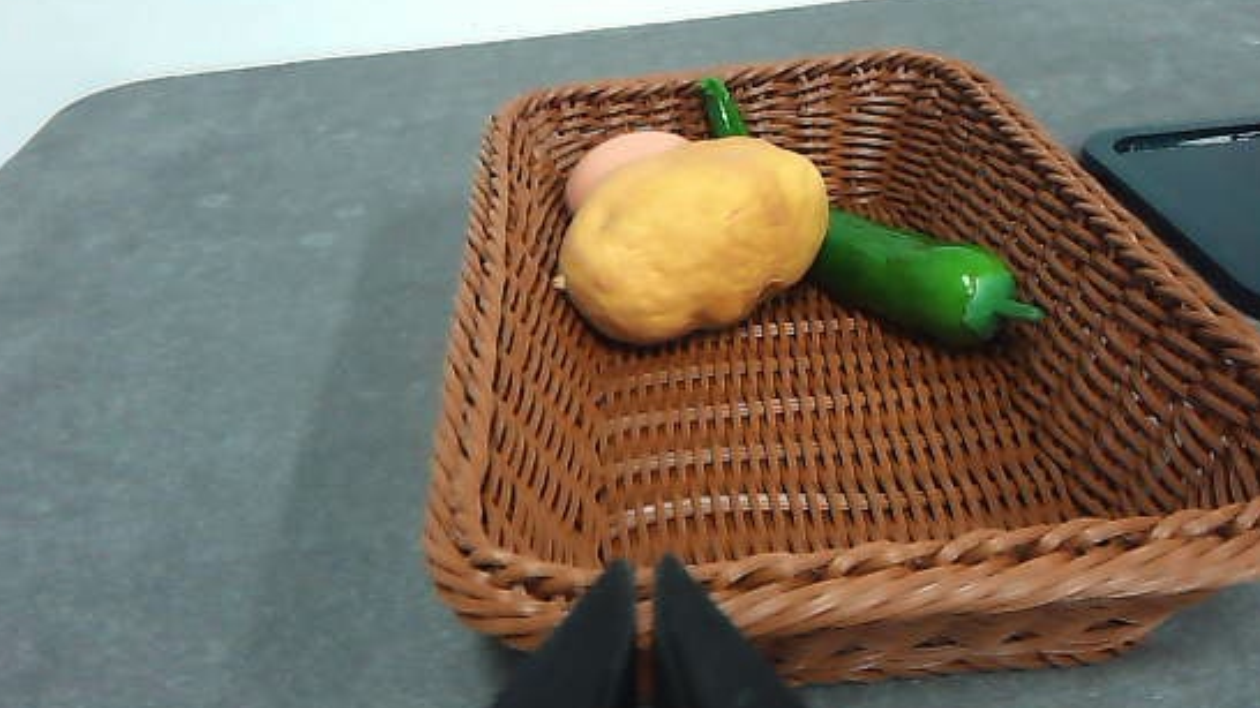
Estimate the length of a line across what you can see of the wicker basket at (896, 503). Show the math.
Physical span ≈ 19.2 cm
Opposite edges: (444, 398), (1256, 336)
Span in the image = √((1256 − 444)² + (398 − 336)²) = 814 px
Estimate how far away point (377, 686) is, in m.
0.26
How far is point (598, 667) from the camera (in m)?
0.10
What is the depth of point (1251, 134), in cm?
48.3
